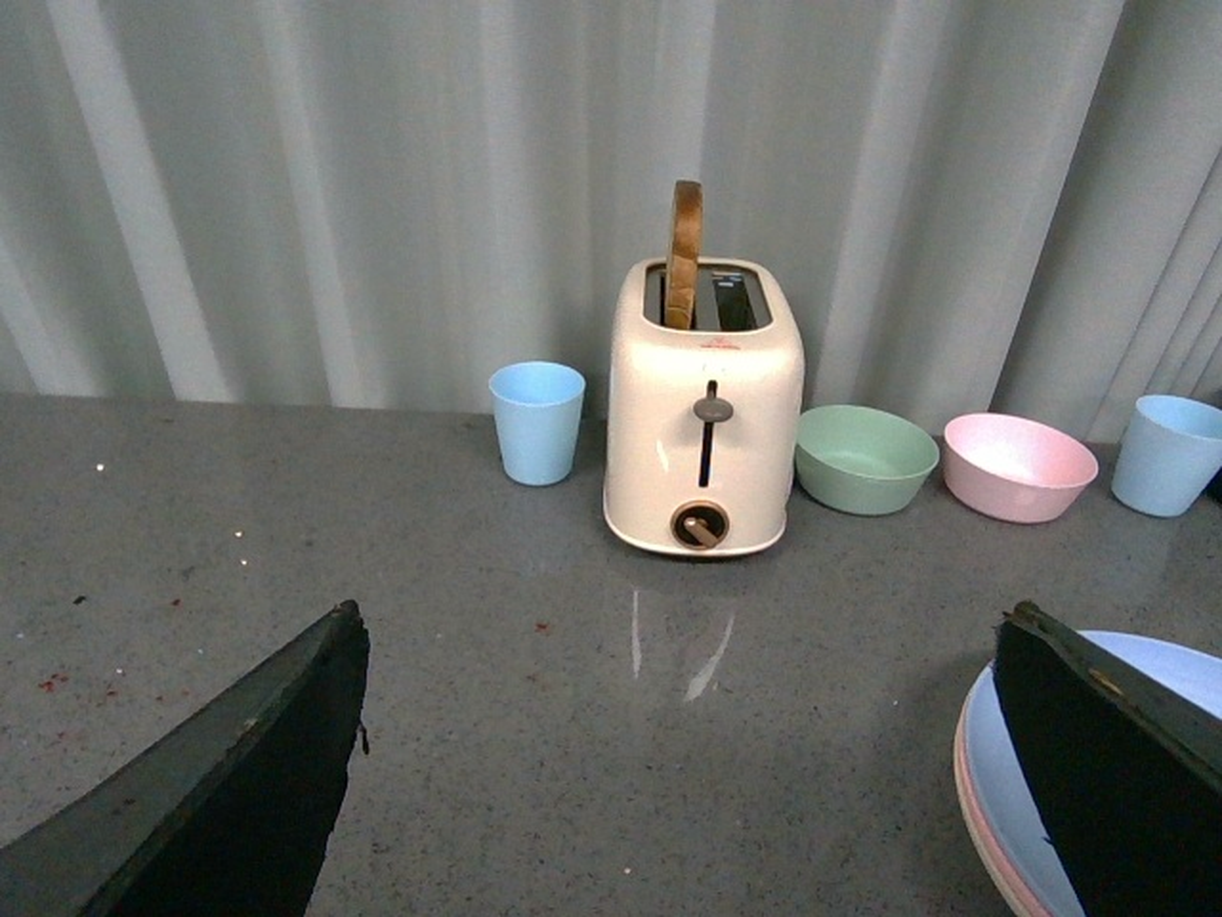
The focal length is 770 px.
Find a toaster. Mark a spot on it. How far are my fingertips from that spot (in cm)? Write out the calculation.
Where the fingertips would meet: pixel (677, 630), depth ≈ 10.2 cm
Toaster: pixel (707, 396), depth ≈ 47.9 cm
Ahead = object depth − fingertip depth = 47.9 − 10.2 = 37.7 cm
Right of the fingertips ≈ 5.2 cm
Down from the fingertips ≈ -6.7 cm
Straight-line distance = √(ahead² + right² + down²) = √(37.7² + 5.2² + (-6.7)²) = 38.6 cm
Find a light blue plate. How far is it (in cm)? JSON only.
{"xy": [1186, 669], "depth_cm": 42.0}
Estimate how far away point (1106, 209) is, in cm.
61.4
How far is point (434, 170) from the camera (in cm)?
64.3
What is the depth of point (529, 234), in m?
0.652
